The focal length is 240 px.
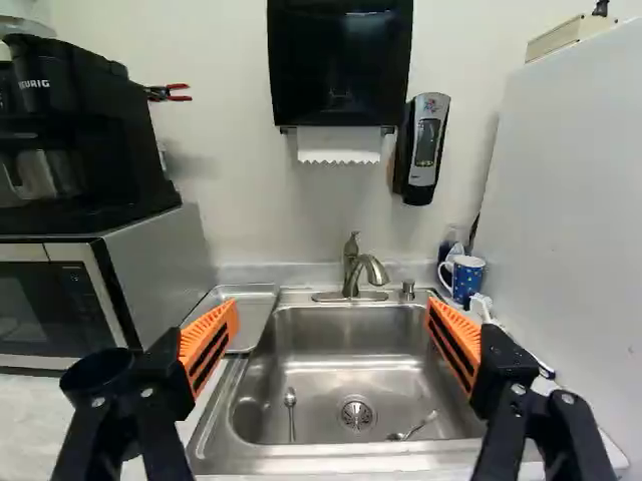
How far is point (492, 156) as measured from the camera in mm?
726

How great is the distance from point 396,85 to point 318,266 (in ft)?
1.895

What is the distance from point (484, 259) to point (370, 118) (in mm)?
580

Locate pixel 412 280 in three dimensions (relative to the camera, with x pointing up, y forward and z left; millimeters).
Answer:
(-97, 803, -278)

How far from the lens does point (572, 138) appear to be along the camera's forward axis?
461mm

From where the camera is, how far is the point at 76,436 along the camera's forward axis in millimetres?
86

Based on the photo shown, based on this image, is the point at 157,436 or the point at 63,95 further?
the point at 63,95

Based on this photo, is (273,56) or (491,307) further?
(491,307)

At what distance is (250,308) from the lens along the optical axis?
772 mm

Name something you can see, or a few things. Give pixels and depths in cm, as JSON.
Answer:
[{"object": "shallow metal tray", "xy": [254, 301], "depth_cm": 80.4}, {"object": "cup", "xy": [98, 372], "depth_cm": 37.6}, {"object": "blue dotted mug", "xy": [468, 277], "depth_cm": 72.9}, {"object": "towel dispenser", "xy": [340, 64], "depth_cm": 48.6}, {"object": "steel sink", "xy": [345, 346], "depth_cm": 81.0}, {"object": "coffee maker", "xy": [76, 130], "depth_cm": 47.0}]

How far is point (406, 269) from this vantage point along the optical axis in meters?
0.878

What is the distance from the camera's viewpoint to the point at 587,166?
1.416ft

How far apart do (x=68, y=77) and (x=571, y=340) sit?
105.0 centimetres

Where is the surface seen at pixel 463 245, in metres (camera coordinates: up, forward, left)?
(0.022, 0.838, -0.470)

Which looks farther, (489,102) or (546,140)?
(489,102)

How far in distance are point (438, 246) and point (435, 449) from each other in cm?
63.6

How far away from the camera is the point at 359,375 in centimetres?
76.9

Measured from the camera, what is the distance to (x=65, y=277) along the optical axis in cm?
42.0
